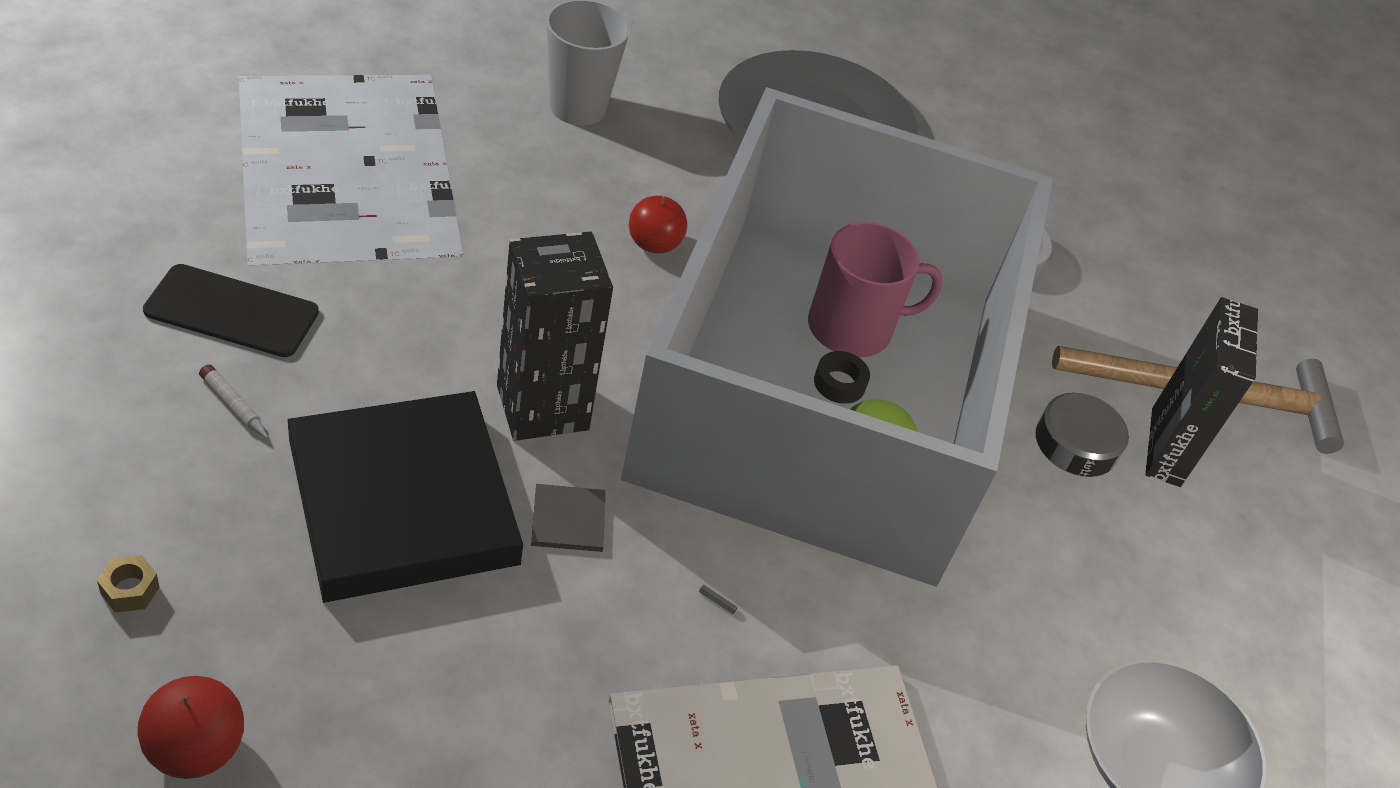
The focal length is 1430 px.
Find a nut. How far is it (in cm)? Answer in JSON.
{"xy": [123, 572], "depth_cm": 114.6}
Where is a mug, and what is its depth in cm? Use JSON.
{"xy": [862, 303], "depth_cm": 139.2}
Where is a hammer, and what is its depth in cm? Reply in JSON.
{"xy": [1258, 394], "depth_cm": 148.4}
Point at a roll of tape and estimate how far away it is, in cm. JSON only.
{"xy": [838, 387], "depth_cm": 139.2}
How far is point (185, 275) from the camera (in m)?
1.366
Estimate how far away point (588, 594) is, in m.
1.217
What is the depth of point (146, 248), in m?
1.391
